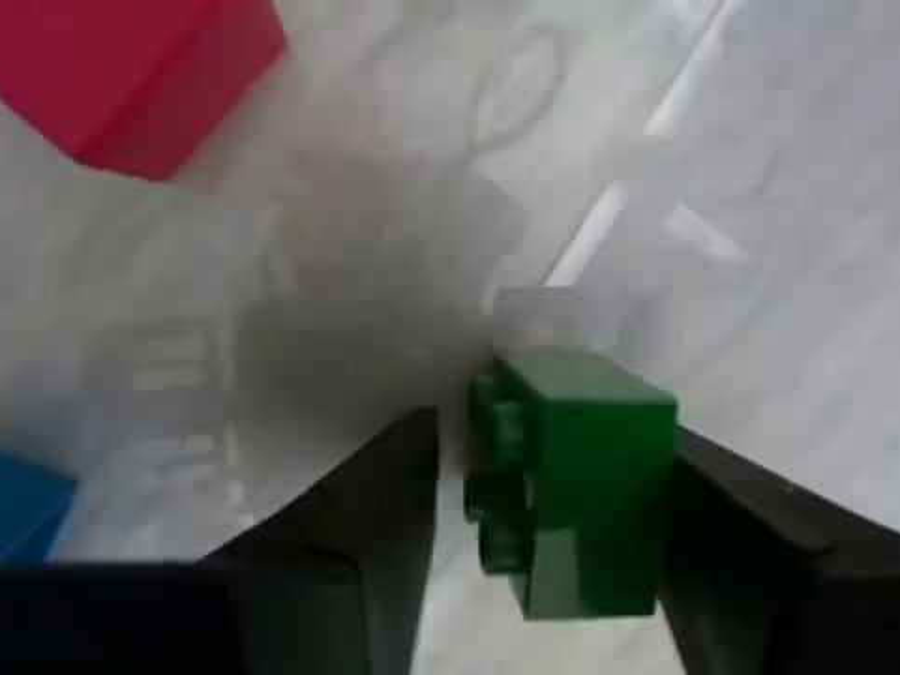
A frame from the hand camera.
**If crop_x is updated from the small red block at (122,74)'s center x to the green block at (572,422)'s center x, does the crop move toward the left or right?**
right

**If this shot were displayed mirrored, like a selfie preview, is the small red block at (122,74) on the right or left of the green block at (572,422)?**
right

